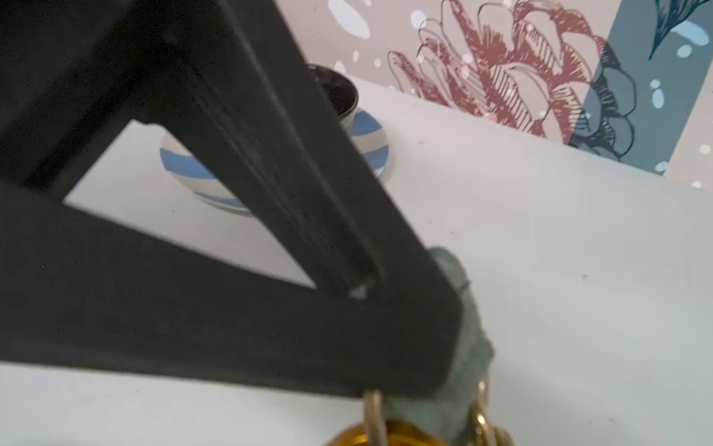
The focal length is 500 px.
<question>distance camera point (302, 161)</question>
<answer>Approx. 7.0 cm.</answer>
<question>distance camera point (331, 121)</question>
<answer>Approx. 7.1 cm.</answer>
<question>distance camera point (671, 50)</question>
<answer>Approx. 47.3 cm.</answer>
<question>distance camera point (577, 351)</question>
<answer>Approx. 31.1 cm.</answer>
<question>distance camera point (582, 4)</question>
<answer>Approx. 49.1 cm.</answer>
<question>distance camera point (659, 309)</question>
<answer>Approx. 34.4 cm.</answer>
